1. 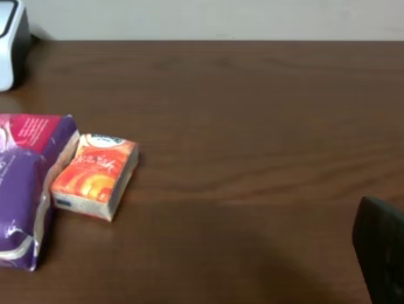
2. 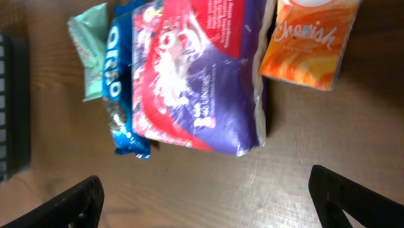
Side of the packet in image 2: right.
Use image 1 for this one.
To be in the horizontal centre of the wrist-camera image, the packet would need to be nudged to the right.
